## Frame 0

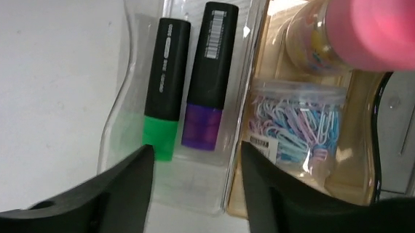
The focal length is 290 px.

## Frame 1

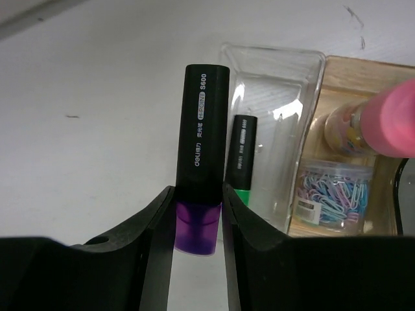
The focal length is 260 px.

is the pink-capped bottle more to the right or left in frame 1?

right

